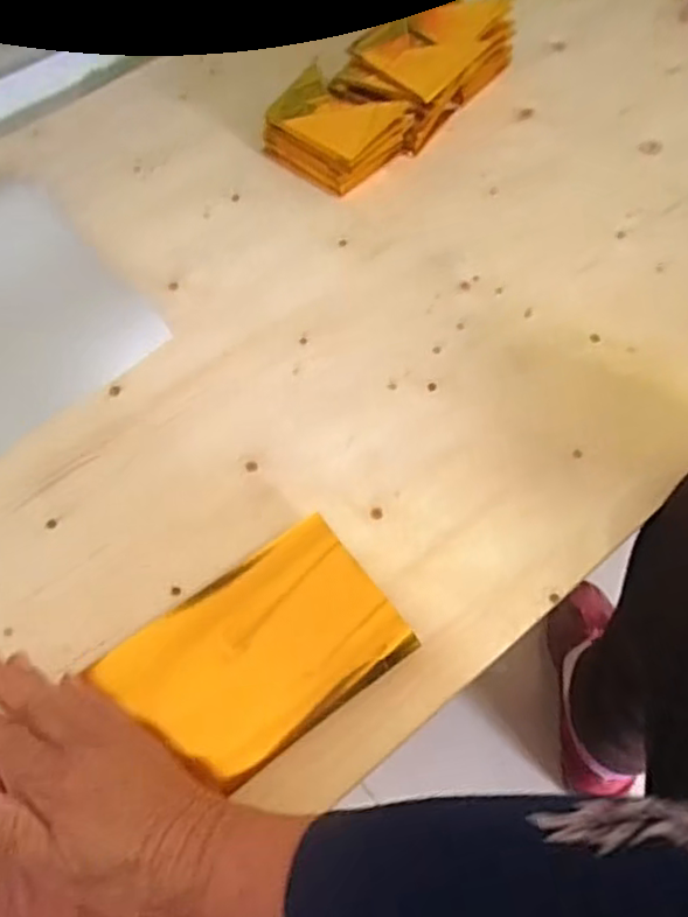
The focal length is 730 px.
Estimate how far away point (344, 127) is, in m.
0.597
